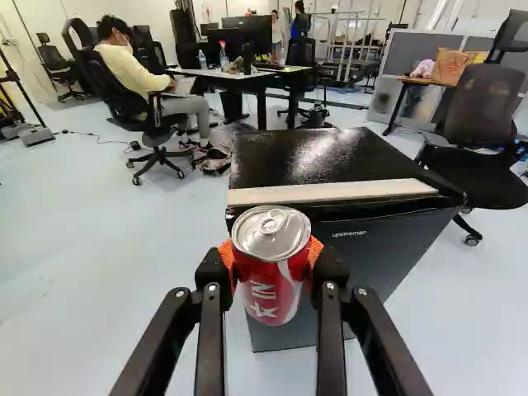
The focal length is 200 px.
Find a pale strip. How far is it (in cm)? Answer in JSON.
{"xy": [330, 192], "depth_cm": 39.5}
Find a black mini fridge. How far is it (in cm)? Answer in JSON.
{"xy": [388, 247], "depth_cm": 43.5}
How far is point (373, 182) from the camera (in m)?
0.423
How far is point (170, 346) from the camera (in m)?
0.100
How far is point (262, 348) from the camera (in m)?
0.812
